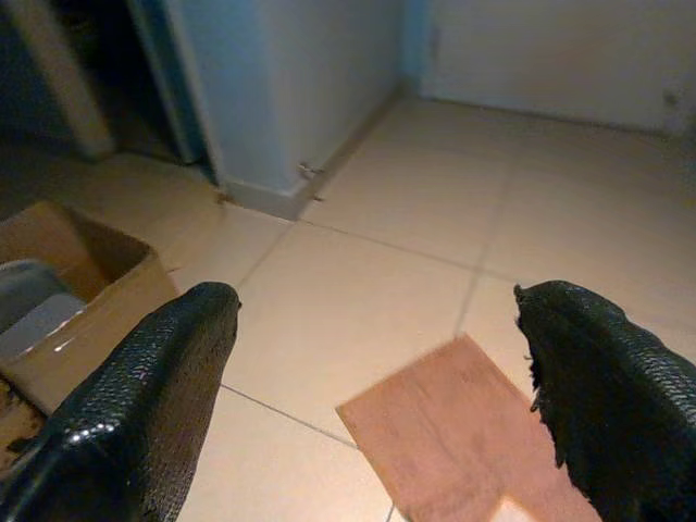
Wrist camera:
How far is the spot at (233, 79) from me, looking through this camera? Tell me briefly.
Estimated at 100.4 cm.

What's the distance to the spot at (506, 444) from the camera position? Answer in a sentence.
It's roughly 79.4 cm from the lens.

Give a pixel on a pinkish-brown mat, and its distance along the optical axis in centimetres.
(457, 436), 80.6 cm

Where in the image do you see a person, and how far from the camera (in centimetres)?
I can't tell, because I don't see any person.

